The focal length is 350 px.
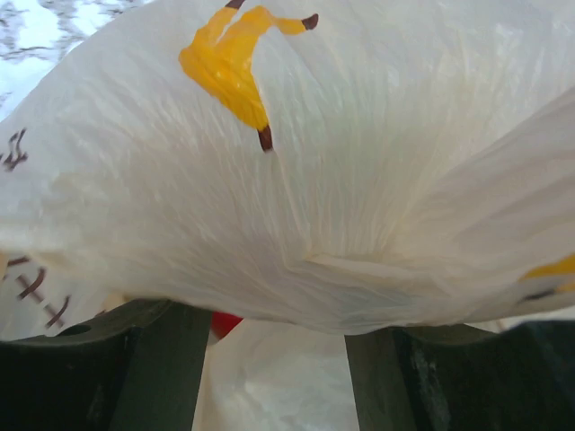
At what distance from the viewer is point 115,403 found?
0.07 m

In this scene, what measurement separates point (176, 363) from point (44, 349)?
0.06 m

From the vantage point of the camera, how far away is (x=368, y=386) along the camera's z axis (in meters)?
0.09

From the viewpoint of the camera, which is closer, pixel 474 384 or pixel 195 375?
pixel 474 384

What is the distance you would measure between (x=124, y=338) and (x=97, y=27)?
0.28 m

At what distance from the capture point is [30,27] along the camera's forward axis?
27.0cm

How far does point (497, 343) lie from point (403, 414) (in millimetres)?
38

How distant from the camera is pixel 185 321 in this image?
106 mm

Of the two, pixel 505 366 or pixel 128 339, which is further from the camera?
pixel 128 339

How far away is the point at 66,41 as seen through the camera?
0.27m

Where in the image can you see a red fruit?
(225, 321)

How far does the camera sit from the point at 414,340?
2.46 inches

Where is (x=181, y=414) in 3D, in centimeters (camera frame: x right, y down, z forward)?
(-3.2, 5.7, 10.1)

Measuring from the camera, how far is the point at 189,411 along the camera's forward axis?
10.9cm

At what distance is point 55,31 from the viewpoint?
0.27 metres

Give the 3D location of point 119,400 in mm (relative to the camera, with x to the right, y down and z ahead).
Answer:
(-32, 35, 66)

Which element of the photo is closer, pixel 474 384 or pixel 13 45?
pixel 474 384
